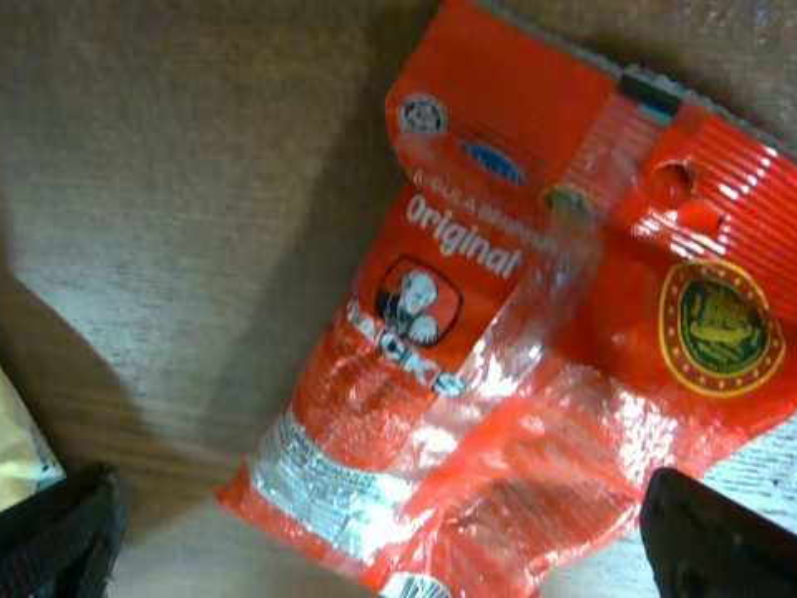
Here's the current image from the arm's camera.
Work out how far the orange pack seen at (626, 284) is from the camera's viewpoint. Measure in inches. Format: JSON
=> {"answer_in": 4.0}
What would it take, sideways and vertically, for the arm to point at the orange pack seen at (626, 284)? Measure in inches. Format: JSON Use signs: + is right and down.
=> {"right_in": 1.9, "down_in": -1.2}
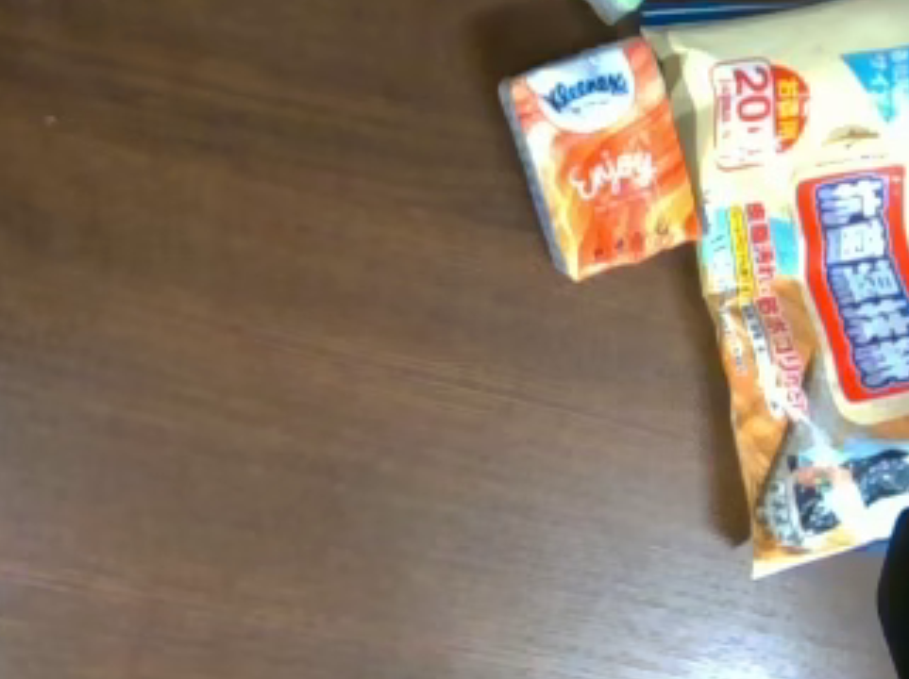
Work out how far the orange kleenex pack is from the camera's viewpoint. Measure in inches. Format: JSON
=> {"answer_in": 12.5}
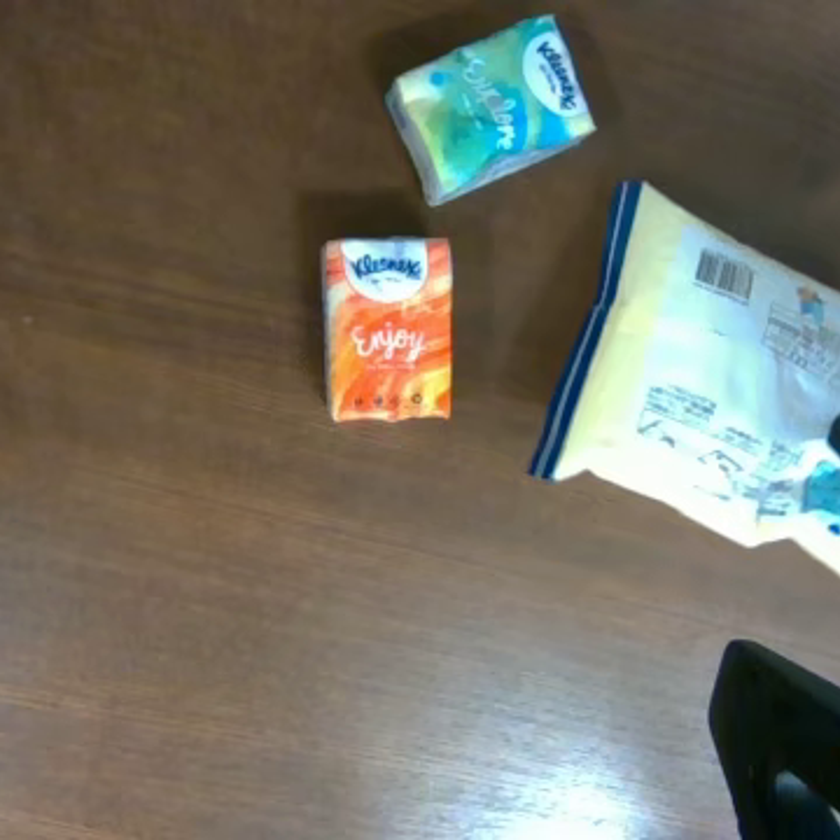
Work out how far the orange pack is from the camera's viewpoint. Measure in inches. Format: JSON
=> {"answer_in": 12.1}
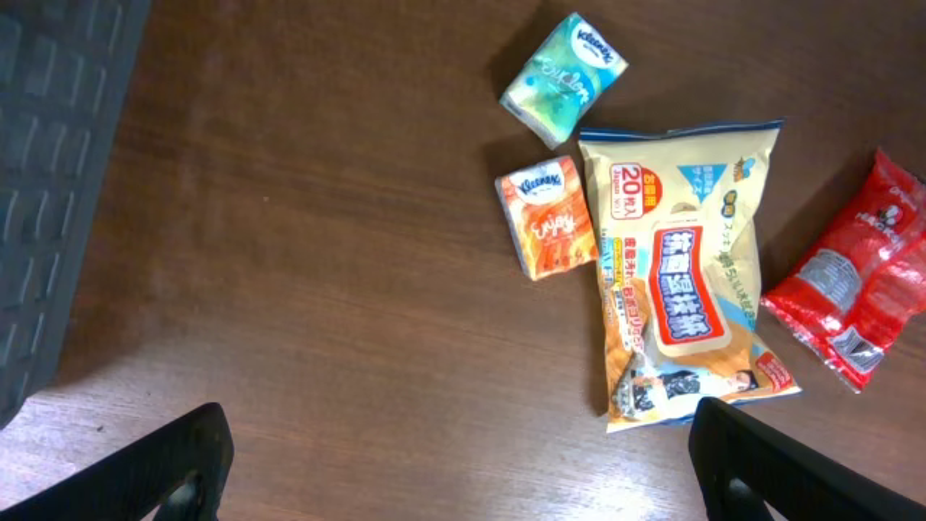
Work out how far the orange pack is from the camera's viewpoint. Measure in inches. Format: JSON
=> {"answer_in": 12.2}
